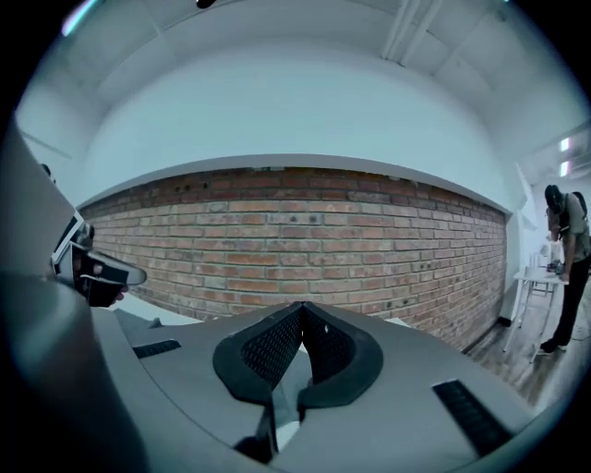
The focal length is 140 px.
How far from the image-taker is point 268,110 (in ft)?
1.623

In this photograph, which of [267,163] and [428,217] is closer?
[267,163]

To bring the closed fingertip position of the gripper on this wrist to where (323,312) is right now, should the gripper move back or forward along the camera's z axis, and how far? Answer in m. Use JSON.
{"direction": "back", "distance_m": 0.019}

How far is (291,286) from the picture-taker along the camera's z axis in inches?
22.63

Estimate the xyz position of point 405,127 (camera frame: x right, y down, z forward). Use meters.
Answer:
(0.548, -0.577, 0.528)

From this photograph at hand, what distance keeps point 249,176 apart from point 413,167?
30.13 inches

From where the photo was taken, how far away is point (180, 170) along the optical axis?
503 millimetres

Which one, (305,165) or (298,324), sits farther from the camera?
(305,165)

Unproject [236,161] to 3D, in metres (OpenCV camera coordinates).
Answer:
(-0.273, -0.309, 0.503)

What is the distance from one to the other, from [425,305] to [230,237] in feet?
3.595

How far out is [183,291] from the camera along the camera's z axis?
542 millimetres

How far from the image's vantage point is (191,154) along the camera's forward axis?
0.461 m

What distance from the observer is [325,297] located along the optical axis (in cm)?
57.8

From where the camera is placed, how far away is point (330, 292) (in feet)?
1.904

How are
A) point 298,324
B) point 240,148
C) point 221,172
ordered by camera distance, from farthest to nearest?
point 221,172, point 240,148, point 298,324

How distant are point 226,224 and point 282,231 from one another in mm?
259

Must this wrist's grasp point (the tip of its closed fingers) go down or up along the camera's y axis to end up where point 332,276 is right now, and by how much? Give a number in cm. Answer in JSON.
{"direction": "down", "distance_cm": 12.5}

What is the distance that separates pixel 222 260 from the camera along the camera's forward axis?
1.867 ft

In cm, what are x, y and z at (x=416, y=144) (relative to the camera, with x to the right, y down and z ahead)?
(58.9, -47.3, 52.2)

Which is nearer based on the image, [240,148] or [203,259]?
[240,148]

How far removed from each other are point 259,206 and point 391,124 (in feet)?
2.569

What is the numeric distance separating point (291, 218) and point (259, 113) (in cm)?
51.1

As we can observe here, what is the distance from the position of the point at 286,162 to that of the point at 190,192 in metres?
0.521

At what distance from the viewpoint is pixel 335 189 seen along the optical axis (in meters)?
0.619

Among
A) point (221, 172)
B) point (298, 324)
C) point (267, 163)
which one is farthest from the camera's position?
point (221, 172)

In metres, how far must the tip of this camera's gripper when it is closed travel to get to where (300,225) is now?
0.502

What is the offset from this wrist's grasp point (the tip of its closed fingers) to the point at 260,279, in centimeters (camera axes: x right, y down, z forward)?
(-17.5, 13.5, 46.5)
